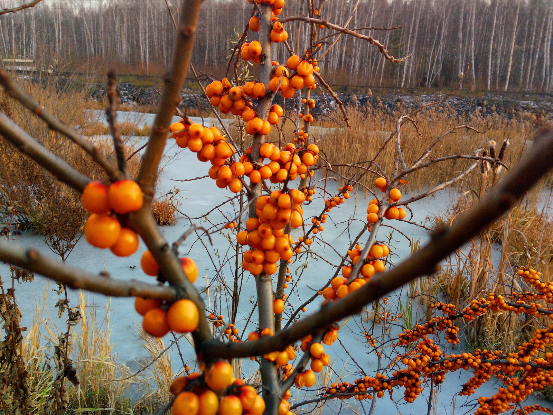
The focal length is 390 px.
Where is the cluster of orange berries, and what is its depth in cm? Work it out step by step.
Location: (271, 231)
Opposite edges: (251, 273), (292, 188)
Size in the image = √((292 − 251)² + (273 − 188)²) = 94 px
Real size ≈ 3.8 cm
Depth = focal length × real size / size in the image = 390 × 3.8 / 94 = 15.8 cm
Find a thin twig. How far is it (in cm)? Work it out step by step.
Location: (113, 120)
Opposite edges: (110, 70), (124, 174)
Size in the image = √((124 − 110)² + (174 − 70)²) = 105 px
Real size ≈ 2.1 cm
Depth = focal length × real size / size in the image = 390 × 2.1 / 105 = 7.8 cm
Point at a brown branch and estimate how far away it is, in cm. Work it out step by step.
Location: (345, 31)
Opposite edges: (285, 17), (408, 57)
Size in the image = √((408 − 285)² + (57 − 17)²) = 129 px
Real size ≈ 6.4 cm
Depth = focal length × real size / size in the image = 390 × 6.4 / 129 = 19.3 cm
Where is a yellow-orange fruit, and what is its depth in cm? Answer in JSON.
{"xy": [125, 196], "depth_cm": 8.4}
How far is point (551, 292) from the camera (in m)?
0.22
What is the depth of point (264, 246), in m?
0.16
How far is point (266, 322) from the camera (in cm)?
16.8
